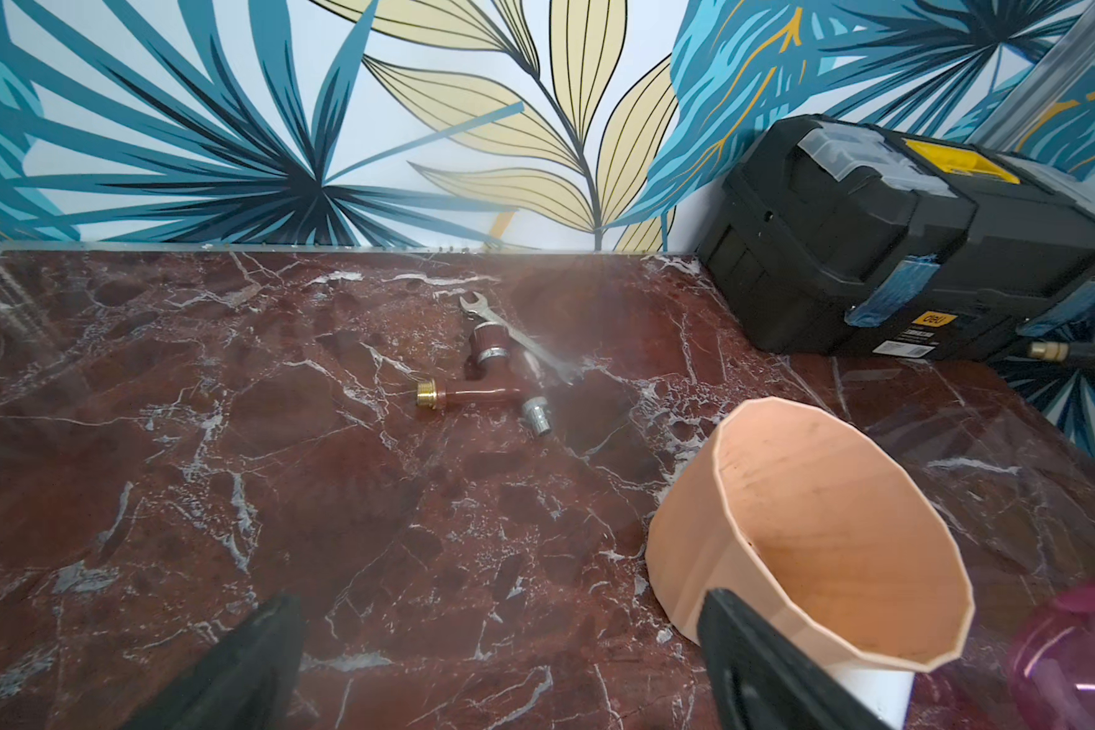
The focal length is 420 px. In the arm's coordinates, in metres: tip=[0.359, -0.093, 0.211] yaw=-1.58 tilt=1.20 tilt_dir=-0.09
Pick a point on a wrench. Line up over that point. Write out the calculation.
Wrench: at (477, 309)
Going straight down, the gripper lands at: (425, 703)
Error right in the picture ≈ 0.016 m
Error up in the picture ≈ 0.307 m
Picture right, in the arm's axes = (cos(yaw), sin(yaw)) = (cos(-1.58), sin(-1.58)) = (-0.009, -1.000)
Picture up, in the arm's axes = (-sin(yaw), cos(yaw)) = (1.000, -0.009)
Move = error right × picture right + error up × picture up = 0.016 × (-0.009, -1.000) + 0.307 × (1.000, -0.009) = (0.307, -0.019) m
Goal = tip + move = (0.359, -0.093) + (0.307, -0.019) = (0.666, -0.112) m
Length of the move = √(0.307² + (-0.019)²) = 0.308 m
Lined up already (within 0.02 m)? 0.308 ≥ 0.02, so no
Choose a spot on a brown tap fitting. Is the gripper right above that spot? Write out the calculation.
Brown tap fitting: at (502, 386)
Going straight down, the gripper lands at: (425, 703)
Error right in the picture ≈ 0.040 m
Error up in the picture ≈ 0.205 m
Picture right, in the arm's axes = (cos(yaw), sin(yaw)) = (cos(-1.58), sin(-1.58)) = (-0.009, -1.000)
Picture up, in the arm's axes = (-sin(yaw), cos(yaw)) = (1.000, -0.009)
Move = error right × picture right + error up × picture up = 0.040 × (-0.009, -1.000) + 0.205 × (1.000, -0.009) = (0.205, -0.042) m
Goal = tip + move = (0.359, -0.093) + (0.205, -0.042) = (0.564, -0.135) m
Length of the move = √(0.205² + (-0.042)²) = 0.209 m
Lined up (within 0.02 m)? 0.209 ≥ 0.02, so no
